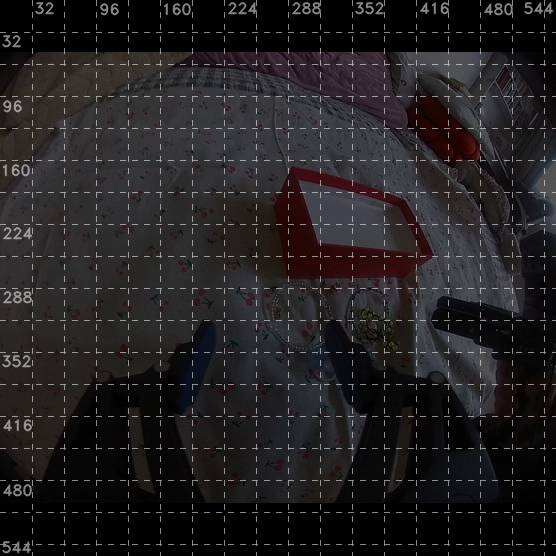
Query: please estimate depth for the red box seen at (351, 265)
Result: 191 mm.
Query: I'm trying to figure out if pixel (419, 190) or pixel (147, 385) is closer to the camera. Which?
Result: Pixel (147, 385).
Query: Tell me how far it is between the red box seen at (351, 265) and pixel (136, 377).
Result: 188 mm.
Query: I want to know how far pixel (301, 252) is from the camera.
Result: 171 mm.
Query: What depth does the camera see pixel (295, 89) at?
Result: 360 mm.
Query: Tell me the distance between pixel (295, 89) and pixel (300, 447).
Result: 614 mm.
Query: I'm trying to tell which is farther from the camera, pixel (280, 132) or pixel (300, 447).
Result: Pixel (280, 132).
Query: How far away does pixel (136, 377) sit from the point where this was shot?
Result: 65 mm.
